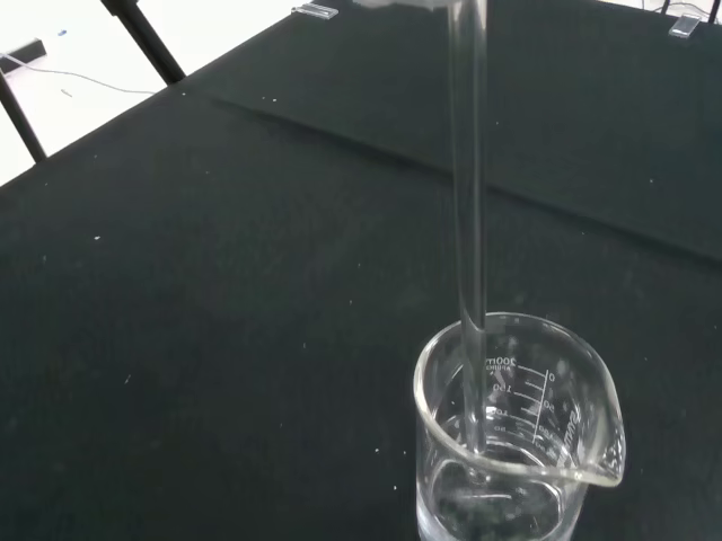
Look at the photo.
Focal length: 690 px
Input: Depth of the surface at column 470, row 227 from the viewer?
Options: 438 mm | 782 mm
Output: 438 mm
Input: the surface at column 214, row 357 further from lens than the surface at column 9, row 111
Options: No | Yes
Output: No
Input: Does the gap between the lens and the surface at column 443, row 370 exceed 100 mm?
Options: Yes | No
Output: Yes
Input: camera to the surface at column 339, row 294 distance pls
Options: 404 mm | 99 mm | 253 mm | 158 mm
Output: 404 mm
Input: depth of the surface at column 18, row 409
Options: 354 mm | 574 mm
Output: 354 mm
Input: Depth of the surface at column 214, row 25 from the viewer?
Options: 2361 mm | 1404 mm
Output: 2361 mm
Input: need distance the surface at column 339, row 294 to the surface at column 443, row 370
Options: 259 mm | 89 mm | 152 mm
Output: 152 mm
